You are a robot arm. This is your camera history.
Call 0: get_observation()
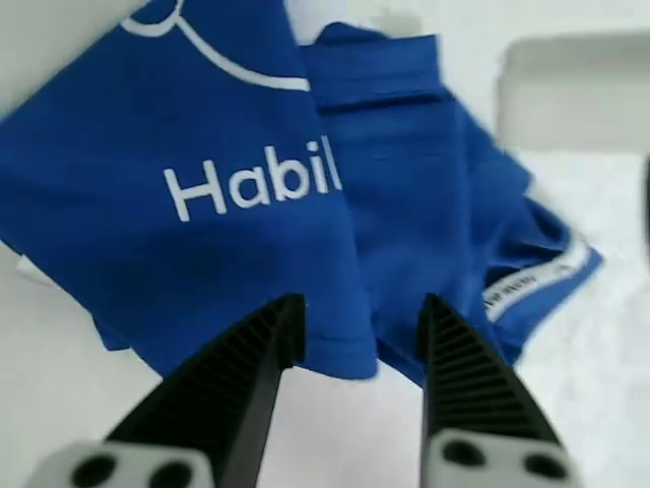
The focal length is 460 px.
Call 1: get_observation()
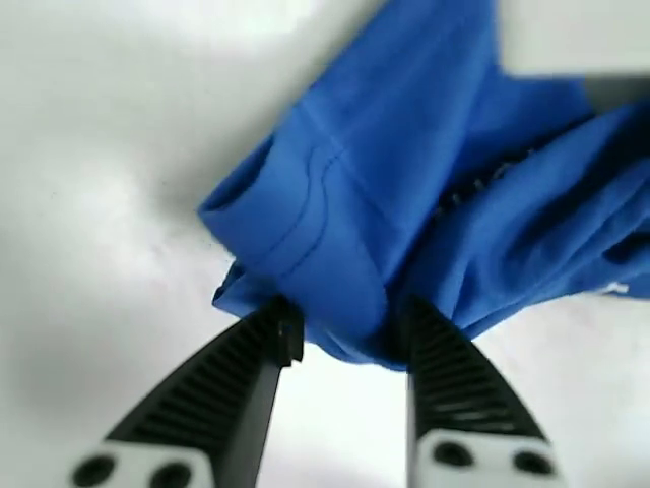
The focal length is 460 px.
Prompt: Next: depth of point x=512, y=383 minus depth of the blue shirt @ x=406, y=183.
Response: 7.1 cm

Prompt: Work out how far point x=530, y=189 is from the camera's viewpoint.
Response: 15.0 cm

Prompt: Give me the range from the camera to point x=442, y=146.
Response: 14.4 cm

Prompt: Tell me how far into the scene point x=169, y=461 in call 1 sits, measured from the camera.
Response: 7.2 cm

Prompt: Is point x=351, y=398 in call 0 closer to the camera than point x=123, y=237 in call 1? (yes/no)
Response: No

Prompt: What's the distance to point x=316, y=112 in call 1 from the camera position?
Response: 14.8 cm

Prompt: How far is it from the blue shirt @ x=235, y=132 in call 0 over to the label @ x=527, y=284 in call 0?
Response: 12.3 cm

